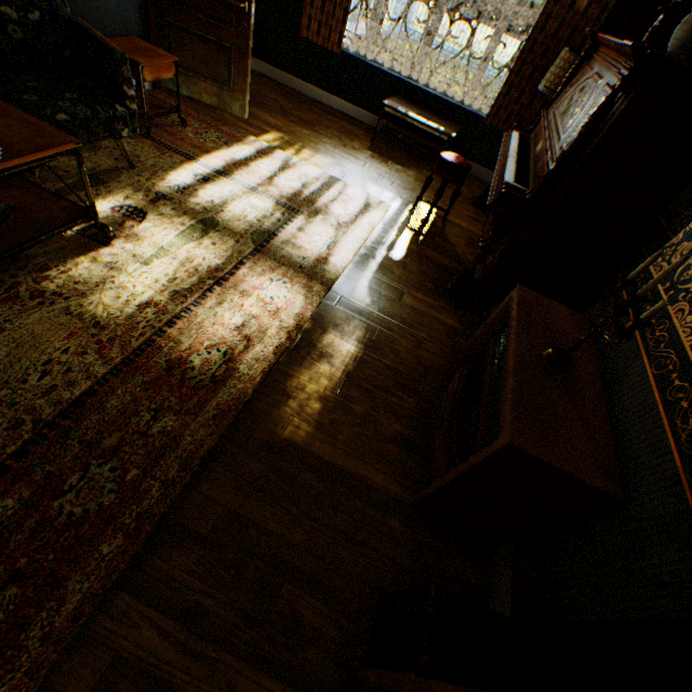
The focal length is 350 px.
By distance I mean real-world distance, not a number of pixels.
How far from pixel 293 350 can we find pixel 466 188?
4449mm

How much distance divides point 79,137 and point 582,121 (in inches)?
152

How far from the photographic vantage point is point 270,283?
9.16 ft

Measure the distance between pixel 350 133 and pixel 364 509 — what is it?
18.2 ft

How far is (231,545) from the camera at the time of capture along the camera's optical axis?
1.66 metres

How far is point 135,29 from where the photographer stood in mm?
3918

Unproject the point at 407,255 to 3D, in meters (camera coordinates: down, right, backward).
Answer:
(-0.97, 0.65, -3.71)

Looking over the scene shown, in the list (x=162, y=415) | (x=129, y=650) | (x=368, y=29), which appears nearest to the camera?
(x=129, y=650)

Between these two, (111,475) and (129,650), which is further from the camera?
(111,475)

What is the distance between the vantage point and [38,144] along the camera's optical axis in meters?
1.94

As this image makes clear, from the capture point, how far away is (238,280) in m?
2.72

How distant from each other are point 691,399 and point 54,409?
2868mm

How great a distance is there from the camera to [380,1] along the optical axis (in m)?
4.96

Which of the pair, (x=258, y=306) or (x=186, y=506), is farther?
(x=258, y=306)

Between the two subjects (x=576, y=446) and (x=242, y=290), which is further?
(x=242, y=290)

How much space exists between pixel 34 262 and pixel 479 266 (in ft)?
12.7

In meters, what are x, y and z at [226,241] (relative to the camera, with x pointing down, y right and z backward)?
(-0.90, -1.03, -2.97)

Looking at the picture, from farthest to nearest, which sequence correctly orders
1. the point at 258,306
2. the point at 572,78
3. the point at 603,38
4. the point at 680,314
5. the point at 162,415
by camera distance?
the point at 572,78, the point at 603,38, the point at 258,306, the point at 162,415, the point at 680,314

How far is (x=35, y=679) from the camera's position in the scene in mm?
1232

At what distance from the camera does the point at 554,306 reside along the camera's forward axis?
2127 mm

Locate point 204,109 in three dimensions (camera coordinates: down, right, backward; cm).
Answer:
(-309, -184, -452)

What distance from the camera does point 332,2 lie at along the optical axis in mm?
5023

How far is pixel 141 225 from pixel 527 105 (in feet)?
17.7
